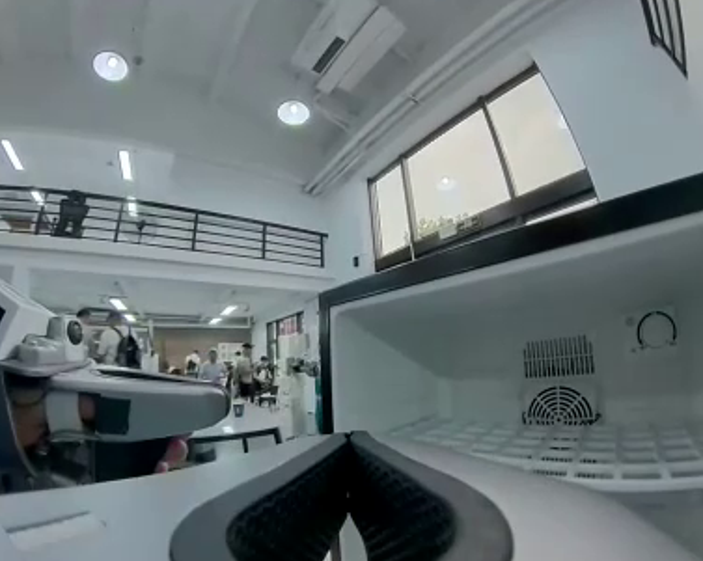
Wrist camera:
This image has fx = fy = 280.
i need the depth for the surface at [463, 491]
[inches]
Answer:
2.4 in
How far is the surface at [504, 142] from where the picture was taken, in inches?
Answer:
121.4 in
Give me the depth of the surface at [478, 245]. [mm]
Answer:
193 mm
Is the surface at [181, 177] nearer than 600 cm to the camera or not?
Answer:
Yes
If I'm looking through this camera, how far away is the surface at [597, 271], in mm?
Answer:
158 mm
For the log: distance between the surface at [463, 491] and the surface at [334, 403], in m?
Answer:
0.246 m
